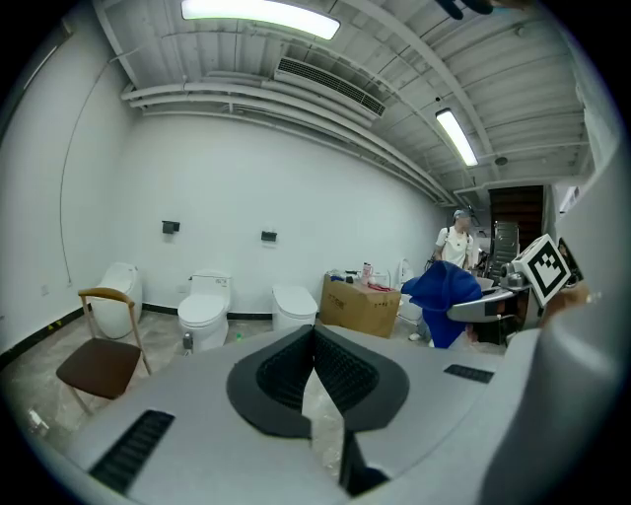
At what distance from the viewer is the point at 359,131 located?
1.513m

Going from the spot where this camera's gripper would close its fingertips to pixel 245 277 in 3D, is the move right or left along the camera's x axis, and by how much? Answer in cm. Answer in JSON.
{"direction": "left", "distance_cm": 81.6}

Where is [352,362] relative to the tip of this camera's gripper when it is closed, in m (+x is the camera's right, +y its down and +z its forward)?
(0.011, -0.001, -0.048)

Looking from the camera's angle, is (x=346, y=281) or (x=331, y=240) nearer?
(x=346, y=281)

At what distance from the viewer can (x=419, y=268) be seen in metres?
2.975

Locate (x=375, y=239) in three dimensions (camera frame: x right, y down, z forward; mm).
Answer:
(1014, -248, 2335)

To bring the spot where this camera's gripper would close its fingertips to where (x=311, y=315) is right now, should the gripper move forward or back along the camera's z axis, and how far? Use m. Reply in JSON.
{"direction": "forward", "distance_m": 1.053}

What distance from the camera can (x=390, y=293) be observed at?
142.0 centimetres

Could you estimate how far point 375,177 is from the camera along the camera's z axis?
224.1cm

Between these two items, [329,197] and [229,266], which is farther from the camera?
[329,197]

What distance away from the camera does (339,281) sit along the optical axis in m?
1.699

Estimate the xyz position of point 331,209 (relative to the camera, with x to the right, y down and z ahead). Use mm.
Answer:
(251, -616, 1989)

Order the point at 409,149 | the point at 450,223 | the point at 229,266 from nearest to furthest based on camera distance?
the point at 229,266
the point at 409,149
the point at 450,223

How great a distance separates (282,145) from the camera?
1.656 m

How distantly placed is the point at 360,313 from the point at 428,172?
3117 mm

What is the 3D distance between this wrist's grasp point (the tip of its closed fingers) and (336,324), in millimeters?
1714

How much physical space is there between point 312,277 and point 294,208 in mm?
929

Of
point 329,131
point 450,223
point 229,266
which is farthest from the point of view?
point 450,223

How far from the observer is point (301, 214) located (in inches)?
72.40

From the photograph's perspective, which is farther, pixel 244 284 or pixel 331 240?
pixel 331 240

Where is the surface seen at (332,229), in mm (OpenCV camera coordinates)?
(265, -344, 2021)

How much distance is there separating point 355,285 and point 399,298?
52.4 centimetres

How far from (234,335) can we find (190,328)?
68.7cm

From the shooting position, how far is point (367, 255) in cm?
230.2

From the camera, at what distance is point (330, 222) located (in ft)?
6.563

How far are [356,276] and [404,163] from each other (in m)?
2.054

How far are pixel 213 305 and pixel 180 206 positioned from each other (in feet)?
3.917
